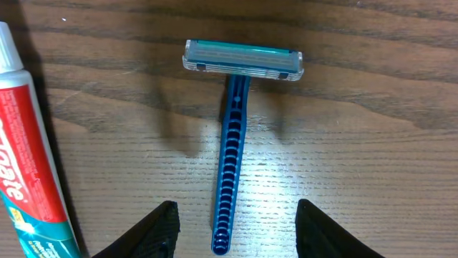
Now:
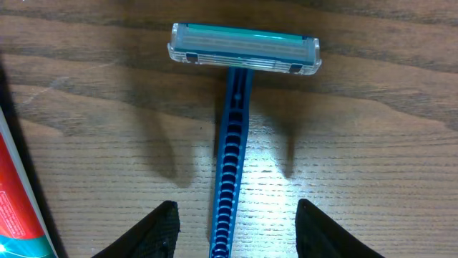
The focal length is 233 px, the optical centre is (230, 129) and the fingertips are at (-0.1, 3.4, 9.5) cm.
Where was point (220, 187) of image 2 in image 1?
[222, 178]
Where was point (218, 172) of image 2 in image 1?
[220, 164]
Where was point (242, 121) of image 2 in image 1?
[241, 119]
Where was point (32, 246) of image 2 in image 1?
[56, 230]
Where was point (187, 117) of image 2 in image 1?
[194, 117]
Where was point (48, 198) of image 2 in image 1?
[71, 188]
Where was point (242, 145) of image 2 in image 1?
[241, 139]
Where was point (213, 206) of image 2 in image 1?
[216, 196]
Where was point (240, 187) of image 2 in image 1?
[239, 178]
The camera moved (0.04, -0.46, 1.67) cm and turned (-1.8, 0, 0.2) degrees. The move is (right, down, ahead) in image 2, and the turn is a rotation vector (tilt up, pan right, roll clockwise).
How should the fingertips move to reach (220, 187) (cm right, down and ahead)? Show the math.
In image 1: (222, 178)
Lens distortion: small
Corrected for the turn = (222, 178) rotated by (1.8, 0, -0.2) degrees = (222, 170)
Parallax in y = 170 − 187 = -17 px
Pixels from centre = 170 − 129 = 41 px
Depth = (focal length × move down − pixels from centre × move ahead) ÷ parallax = (233 × (-0.46) − 41 × 1.67) ÷ (-17) = (-107.18 − 68.47) ÷ (-17) = -175.65 ÷ (-17) = 10.3 cm
Right of the camera = (x − centre x) × depth ÷ focal length = (220 − 230) × 10.3 ÷ 233 = -0.4 cm
Down from the camera = (y − centre y) × depth ÷ focal length = (187 − 129) × 10.3 ÷ 233 = 2.6 cm
Offset = (right, down, depth) − fingertips = (-0.4, 2.6, 10.3) − (-0.1, 3.4, 9.5) = (-0.3, -0.8, 0.8) cm
Between the fingers? maybe
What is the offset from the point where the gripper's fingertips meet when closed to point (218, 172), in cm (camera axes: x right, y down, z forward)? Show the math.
In image 1: (220, 164)
Lens distortion: small
Corrected for the turn = (220, 164) rotated by (1.8, 0, -0.2) degrees = (220, 157)
Parallax in y = 157 − 172 = -15 px
Pixels from centre = 157 − 129 = 28 px
Depth = (focal length × move down − pixels from centre × move ahead) ÷ parallax = (233 × (-0.46) − 28 × 1.67) ÷ (-15) = (-107.18 − 46.76) ÷ (-15) = -153.94 ÷ (-15) = 10.3 cm
Right of the camera = (x − centre x) × depth ÷ focal length = (218 − 230) × 10.3 ÷ 233 = -0.5 cm
Down from the camera = (y − centre y) × depth ÷ focal length = (172 − 129) × 10.3 ÷ 233 = 1.9 cm
Offset = (right, down, depth) − fingertips = (-0.5, 1.9, 10.3) − (-0.1, 3.4, 9.5) = (-0.4, -1.5, 0.8) cm
Between the fingers? maybe
